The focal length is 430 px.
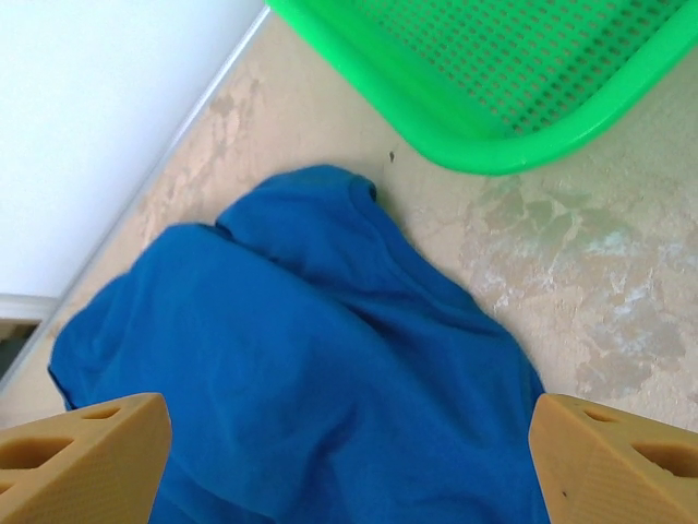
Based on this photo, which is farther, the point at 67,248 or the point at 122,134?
the point at 67,248

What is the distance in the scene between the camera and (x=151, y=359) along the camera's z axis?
429mm

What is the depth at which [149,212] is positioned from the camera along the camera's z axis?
54.9cm

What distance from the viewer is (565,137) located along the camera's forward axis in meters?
0.179

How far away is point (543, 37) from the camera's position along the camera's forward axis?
11.16 inches

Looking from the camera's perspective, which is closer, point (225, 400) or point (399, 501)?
point (399, 501)

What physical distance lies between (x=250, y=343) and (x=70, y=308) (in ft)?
1.481

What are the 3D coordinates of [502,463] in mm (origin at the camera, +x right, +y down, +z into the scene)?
(87, 114, 238)

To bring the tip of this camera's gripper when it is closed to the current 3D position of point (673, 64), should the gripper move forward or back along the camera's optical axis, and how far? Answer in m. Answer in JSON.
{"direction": "forward", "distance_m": 0.070}

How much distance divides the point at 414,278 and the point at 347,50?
155 mm

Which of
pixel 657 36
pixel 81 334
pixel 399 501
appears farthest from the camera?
pixel 81 334

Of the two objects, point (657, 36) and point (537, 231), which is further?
point (537, 231)

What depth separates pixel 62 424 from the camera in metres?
0.076

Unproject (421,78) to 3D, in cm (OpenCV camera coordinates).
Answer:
(5.8, -13.9, 32.9)

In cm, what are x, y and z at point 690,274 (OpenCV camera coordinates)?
(18.0, 0.8, 22.3)

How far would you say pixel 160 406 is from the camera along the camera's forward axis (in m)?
0.092

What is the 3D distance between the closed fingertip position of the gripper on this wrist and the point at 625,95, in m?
0.165

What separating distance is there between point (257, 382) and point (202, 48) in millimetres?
449

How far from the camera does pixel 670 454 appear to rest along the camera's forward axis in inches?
2.82

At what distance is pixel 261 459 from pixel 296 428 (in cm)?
3.8

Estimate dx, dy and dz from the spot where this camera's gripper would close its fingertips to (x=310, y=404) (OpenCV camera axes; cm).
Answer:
(-2.6, 7.0, 21.3)

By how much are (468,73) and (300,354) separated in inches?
9.40

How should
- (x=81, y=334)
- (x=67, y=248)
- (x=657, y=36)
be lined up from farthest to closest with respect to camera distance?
1. (x=67, y=248)
2. (x=81, y=334)
3. (x=657, y=36)

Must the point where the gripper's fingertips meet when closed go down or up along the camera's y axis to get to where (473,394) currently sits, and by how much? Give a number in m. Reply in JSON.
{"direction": "down", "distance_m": 0.047}

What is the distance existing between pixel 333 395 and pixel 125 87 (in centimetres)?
48.9

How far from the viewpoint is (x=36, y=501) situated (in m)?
0.057

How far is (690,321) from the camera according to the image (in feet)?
0.721
